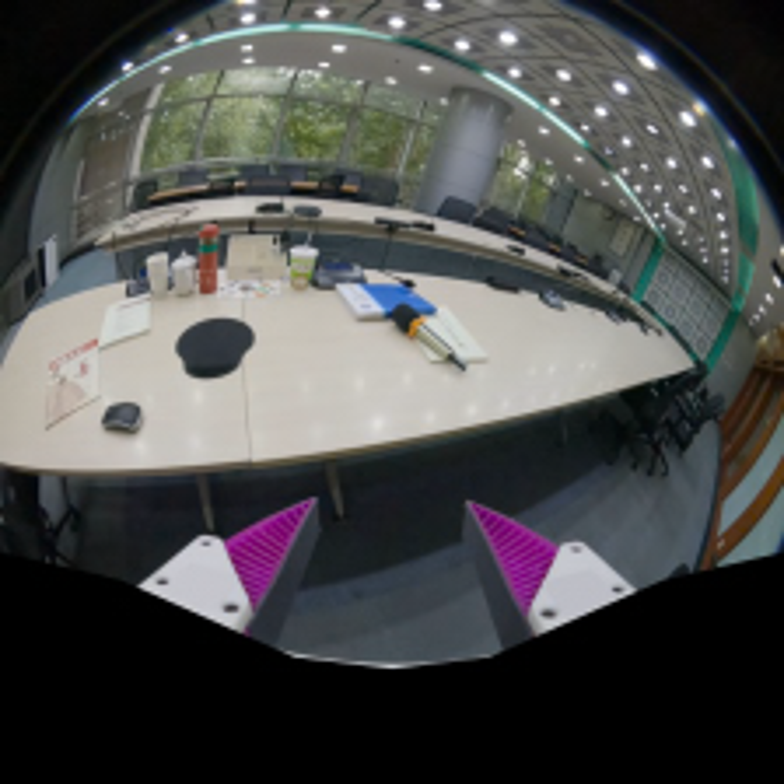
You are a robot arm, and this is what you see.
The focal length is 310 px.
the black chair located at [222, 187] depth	2230 millimeters.
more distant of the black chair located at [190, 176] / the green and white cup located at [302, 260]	The black chair.
